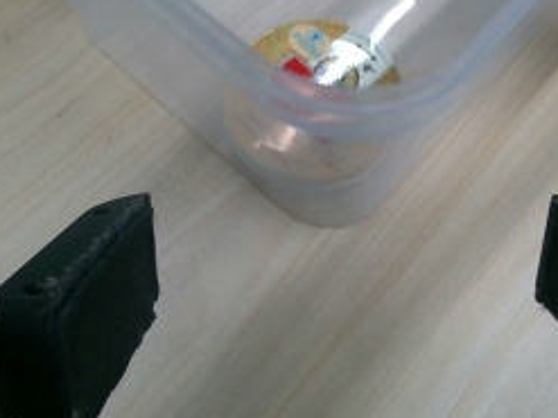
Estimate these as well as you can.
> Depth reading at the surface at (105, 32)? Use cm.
Depth: 22.6 centimetres.
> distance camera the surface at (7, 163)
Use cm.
It's 21.3 centimetres away.
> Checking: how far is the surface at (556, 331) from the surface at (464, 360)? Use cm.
Close to 3.8 centimetres.
